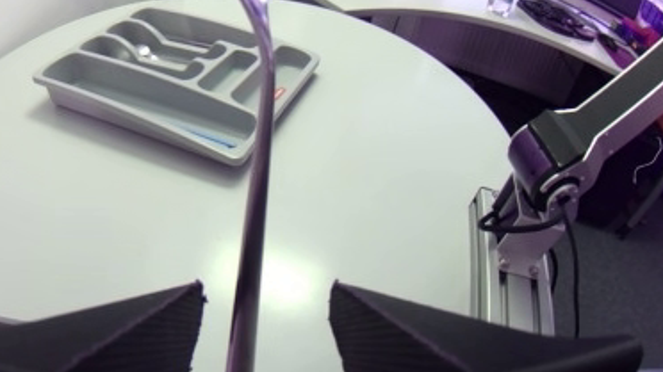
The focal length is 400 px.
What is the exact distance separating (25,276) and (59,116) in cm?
27.3

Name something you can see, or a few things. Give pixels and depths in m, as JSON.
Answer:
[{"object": "organizer", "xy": [98, 82], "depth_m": 0.533}]

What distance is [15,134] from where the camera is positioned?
0.445 m

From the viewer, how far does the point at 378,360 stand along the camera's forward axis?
0.237 ft

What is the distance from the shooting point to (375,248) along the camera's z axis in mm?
424

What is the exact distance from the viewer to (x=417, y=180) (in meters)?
0.510

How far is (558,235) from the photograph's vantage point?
0.364 meters

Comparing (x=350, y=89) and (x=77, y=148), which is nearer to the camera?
(x=77, y=148)

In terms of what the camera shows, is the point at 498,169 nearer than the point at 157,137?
No

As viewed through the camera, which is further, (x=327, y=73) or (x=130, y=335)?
(x=327, y=73)

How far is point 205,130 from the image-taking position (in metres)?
0.506

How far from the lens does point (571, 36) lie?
1201mm

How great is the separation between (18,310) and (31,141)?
26.6cm

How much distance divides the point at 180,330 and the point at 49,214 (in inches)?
15.79

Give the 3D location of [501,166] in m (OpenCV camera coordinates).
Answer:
(0.256, -0.030, 0.567)

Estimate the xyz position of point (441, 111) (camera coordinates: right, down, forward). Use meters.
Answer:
(0.181, -0.121, 0.636)

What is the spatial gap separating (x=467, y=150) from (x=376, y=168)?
0.535 feet

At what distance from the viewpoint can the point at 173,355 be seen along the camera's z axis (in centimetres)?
7.7
